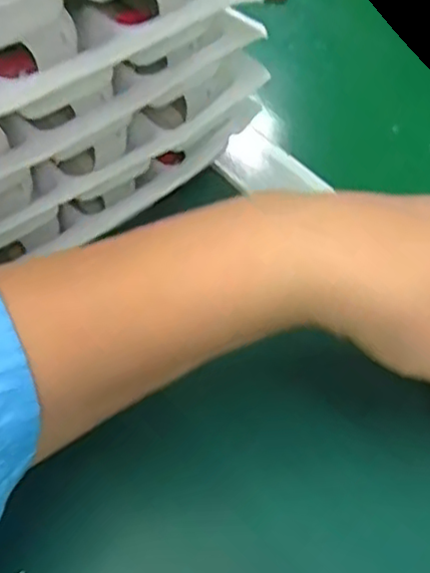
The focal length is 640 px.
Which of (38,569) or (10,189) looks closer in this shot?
(38,569)

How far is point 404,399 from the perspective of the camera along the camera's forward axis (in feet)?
0.822

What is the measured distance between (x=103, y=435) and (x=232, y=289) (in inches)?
3.37

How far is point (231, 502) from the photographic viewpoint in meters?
0.246

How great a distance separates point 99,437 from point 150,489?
0.030 m

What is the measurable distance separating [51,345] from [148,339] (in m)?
0.027

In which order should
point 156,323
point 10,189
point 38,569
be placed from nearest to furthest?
point 156,323 < point 38,569 < point 10,189

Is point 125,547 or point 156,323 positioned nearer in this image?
point 156,323

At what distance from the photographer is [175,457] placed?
0.788ft

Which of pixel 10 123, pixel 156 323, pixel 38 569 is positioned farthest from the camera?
pixel 10 123

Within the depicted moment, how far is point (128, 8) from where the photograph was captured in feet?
0.849

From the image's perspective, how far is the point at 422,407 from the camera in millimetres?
250

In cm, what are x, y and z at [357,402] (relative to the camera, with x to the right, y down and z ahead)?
(5.8, 4.7, 25.1)

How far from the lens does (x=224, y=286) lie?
0.178 meters

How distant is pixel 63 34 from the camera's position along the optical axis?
0.822ft

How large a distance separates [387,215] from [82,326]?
97 mm

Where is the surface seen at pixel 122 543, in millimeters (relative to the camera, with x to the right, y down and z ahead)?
(-35, 97, 235)

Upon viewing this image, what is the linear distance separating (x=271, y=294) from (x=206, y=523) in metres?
0.113

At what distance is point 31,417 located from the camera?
0.604ft

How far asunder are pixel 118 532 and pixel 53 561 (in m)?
0.025

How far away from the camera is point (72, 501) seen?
22.8cm

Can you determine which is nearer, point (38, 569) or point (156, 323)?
point (156, 323)

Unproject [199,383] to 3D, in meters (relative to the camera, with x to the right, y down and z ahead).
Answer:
(-0.006, 0.037, 0.238)
